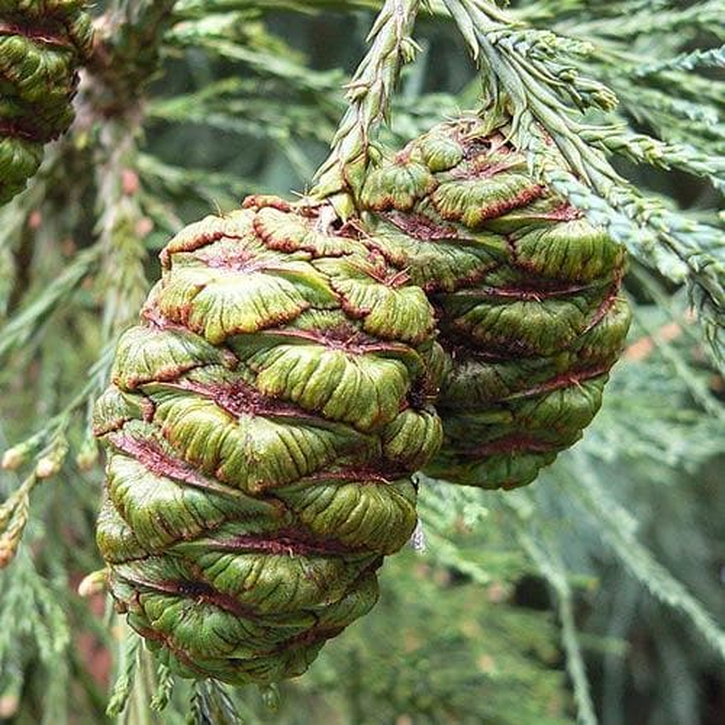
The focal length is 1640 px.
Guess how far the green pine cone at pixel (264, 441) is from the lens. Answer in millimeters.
187 mm

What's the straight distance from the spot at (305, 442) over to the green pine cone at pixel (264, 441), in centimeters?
0.5 cm

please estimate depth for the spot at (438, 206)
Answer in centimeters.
21.0 cm

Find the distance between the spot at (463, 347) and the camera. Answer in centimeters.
21.3 cm

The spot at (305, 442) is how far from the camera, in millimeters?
188 mm

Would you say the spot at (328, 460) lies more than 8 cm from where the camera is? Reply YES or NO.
YES

